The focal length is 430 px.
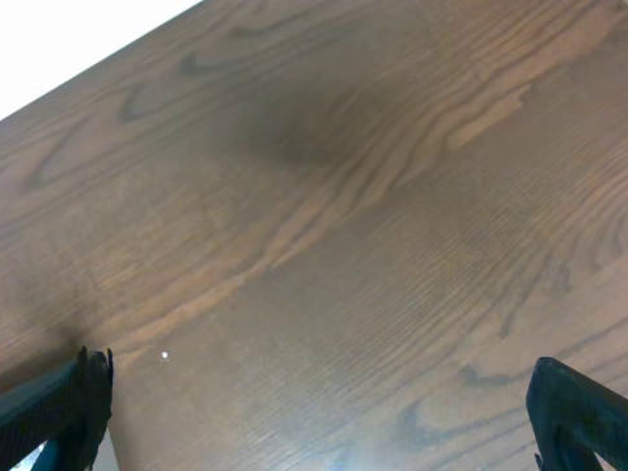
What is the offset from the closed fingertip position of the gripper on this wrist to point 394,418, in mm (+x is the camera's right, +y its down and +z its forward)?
(73, 133, 294)

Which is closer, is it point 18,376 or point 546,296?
point 546,296

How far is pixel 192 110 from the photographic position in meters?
0.50

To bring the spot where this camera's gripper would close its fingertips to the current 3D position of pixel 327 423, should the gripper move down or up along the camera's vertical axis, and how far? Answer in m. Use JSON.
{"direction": "down", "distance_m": 0.140}

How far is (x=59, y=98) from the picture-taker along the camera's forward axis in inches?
20.61

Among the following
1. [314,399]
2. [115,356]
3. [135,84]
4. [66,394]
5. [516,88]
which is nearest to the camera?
[66,394]

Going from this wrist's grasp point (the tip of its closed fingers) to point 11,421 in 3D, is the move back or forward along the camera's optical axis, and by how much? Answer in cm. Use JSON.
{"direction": "back", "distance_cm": 2.6}

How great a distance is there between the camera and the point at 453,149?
45.2 centimetres

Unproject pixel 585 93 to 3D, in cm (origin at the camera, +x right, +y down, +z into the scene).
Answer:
(29.5, -15.4, 45.4)

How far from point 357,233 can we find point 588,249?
8.87 inches

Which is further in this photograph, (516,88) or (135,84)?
(135,84)

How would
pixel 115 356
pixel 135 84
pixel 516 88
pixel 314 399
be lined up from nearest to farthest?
pixel 314 399, pixel 115 356, pixel 516 88, pixel 135 84

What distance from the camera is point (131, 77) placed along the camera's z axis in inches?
20.51

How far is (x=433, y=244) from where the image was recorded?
0.43 m

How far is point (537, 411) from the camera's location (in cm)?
9.2

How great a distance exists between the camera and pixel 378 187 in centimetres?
44.9

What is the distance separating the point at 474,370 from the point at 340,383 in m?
0.12

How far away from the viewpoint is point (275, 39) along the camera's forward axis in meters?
0.51

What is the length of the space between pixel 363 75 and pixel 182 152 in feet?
0.74

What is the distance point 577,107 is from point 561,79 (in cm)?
3.8

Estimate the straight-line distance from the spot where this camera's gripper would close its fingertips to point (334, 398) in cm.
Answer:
32.6

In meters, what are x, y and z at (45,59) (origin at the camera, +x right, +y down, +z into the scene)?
(-0.314, -0.206, 0.495)

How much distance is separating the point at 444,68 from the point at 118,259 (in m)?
0.42

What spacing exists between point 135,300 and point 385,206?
10.97 inches

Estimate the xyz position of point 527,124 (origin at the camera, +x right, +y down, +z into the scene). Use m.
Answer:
(0.230, -0.119, 0.451)

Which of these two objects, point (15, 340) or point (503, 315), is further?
point (15, 340)

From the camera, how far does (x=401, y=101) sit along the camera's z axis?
474mm
